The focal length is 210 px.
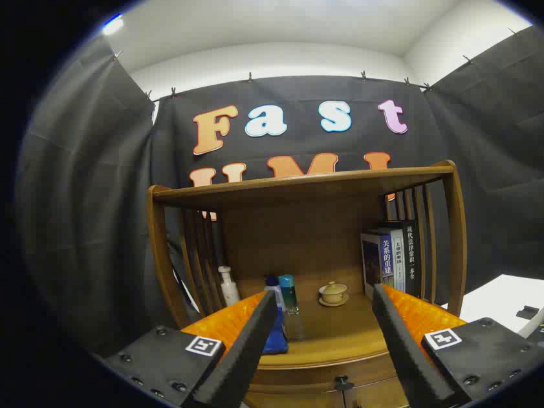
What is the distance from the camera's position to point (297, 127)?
1067 millimetres

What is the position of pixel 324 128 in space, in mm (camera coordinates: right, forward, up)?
(265, 1055, 468)

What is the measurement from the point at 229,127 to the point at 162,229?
888mm

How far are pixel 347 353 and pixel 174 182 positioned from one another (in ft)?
3.729

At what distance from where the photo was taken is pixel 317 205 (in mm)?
698

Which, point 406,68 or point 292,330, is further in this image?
point 406,68

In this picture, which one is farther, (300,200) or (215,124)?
(215,124)

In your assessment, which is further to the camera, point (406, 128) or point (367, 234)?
point (406, 128)

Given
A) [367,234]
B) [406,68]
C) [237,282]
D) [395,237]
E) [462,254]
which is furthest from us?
[406,68]

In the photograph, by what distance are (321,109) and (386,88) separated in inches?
22.60

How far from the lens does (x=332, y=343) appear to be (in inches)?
14.72

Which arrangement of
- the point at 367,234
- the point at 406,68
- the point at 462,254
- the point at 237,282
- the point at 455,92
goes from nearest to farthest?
the point at 462,254 → the point at 367,234 → the point at 237,282 → the point at 455,92 → the point at 406,68

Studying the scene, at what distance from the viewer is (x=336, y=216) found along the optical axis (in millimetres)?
687

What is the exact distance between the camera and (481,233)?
77.3cm

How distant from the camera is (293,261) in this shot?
2.264 ft

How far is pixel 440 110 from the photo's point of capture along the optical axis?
3.389 ft

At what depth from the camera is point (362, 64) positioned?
124.8 cm

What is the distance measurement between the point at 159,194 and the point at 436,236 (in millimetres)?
1308

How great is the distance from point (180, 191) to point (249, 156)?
0.749 metres

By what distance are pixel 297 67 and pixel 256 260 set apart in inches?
57.83

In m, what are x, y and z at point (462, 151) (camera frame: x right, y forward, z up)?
(1.197, 0.912, 0.411)

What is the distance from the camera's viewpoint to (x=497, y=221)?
67.1 cm

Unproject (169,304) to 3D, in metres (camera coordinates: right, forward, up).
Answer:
(-0.217, 0.337, -0.219)
